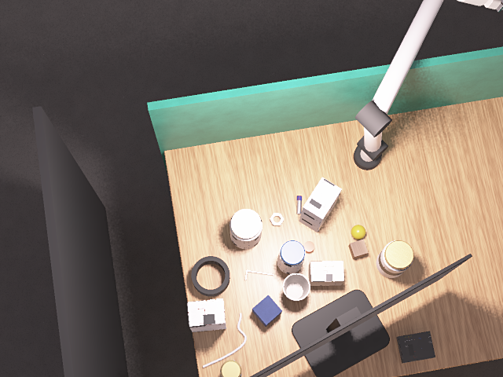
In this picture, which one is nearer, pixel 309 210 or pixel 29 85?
pixel 309 210

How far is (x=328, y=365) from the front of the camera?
2.373 m

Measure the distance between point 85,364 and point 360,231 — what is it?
0.796 m

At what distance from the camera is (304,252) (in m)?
2.309

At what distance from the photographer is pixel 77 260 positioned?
2267mm

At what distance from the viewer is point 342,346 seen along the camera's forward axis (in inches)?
93.93

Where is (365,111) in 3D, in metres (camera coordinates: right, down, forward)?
(0.253, -0.170, 2.040)

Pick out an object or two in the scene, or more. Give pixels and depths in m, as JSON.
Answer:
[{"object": "monitor", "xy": [351, 341], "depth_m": 2.390}, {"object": "box", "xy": [326, 273], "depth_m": 2.363}]

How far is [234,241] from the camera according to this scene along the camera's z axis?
2409mm

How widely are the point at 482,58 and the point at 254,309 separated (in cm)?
84.9

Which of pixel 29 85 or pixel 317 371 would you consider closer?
pixel 317 371

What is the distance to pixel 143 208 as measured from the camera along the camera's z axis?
3101mm

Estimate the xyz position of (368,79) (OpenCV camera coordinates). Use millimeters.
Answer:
(287, -266, 2242)

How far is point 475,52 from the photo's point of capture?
2233 millimetres

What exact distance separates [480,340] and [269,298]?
0.568 m

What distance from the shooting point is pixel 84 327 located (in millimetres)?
2203

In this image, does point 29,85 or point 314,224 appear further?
point 29,85

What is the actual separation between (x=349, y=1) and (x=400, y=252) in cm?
128.9
